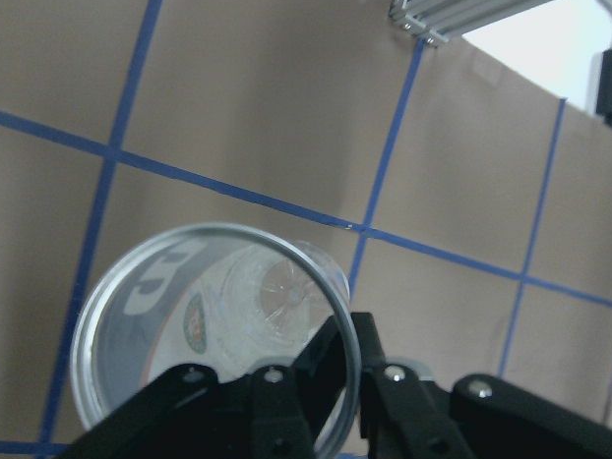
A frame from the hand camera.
distance camera to the spot at pixel <530, 259>: 64 cm
spatial distance the spot at pixel <153, 422> to the spot at pixel <581, 124>: 73 cm
the spot at pixel <92, 346> z-depth: 17 cm
the spot at pixel <581, 124> depth from viewpoint: 66 cm
